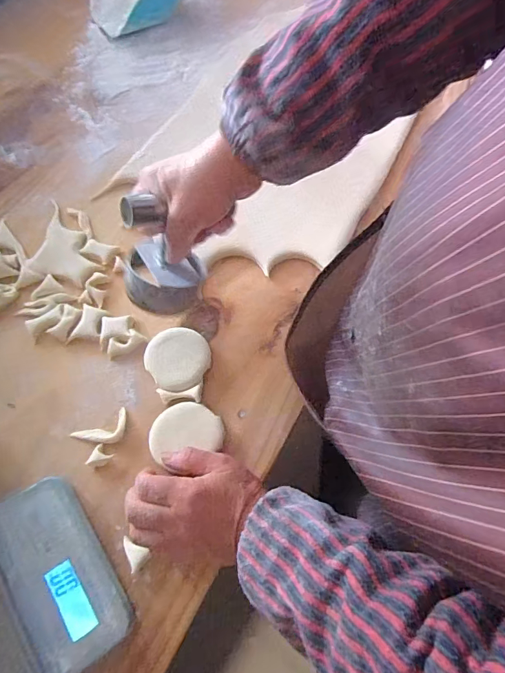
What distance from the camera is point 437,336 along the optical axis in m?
0.180

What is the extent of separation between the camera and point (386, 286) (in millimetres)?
226

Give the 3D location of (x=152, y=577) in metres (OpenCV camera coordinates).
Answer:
(-0.095, 0.227, 0.385)

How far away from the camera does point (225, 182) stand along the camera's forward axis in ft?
1.066

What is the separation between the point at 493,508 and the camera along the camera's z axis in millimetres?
165

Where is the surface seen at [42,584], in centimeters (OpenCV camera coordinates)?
(-18.7, 22.1, 36.5)

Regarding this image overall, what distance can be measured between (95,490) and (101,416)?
7.6 centimetres

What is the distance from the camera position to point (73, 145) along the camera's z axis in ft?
1.972

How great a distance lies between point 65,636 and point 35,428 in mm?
196

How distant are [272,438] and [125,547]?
0.578 feet

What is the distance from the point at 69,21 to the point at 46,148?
11.39 inches

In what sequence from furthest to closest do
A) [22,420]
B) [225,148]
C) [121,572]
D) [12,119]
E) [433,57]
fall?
[12,119] → [22,420] → [121,572] → [225,148] → [433,57]

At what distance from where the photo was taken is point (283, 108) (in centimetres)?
28.1

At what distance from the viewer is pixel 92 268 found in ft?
1.672

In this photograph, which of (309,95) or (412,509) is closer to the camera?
(412,509)

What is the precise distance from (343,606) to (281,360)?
0.254 meters

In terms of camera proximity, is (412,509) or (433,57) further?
(433,57)

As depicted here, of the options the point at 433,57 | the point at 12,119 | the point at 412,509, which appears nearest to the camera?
the point at 412,509

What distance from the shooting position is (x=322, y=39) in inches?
10.24

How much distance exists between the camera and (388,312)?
225 mm

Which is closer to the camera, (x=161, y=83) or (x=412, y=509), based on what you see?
(x=412, y=509)

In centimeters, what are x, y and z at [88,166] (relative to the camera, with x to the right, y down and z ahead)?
(-23.4, -24.2, 58.4)

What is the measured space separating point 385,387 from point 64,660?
35.2 cm
